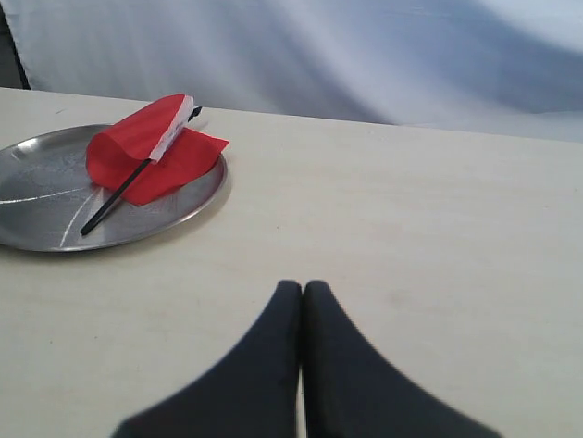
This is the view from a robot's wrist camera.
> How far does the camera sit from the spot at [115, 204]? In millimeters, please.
Roughly 464mm from the viewpoint.
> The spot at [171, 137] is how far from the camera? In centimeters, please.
It's roughly 55.2cm from the lens.
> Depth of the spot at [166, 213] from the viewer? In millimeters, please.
453mm, roughly.
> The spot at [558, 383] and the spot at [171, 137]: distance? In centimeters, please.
roughly 45.4cm
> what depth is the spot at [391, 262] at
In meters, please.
0.413m, roughly.
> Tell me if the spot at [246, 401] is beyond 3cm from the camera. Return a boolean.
True
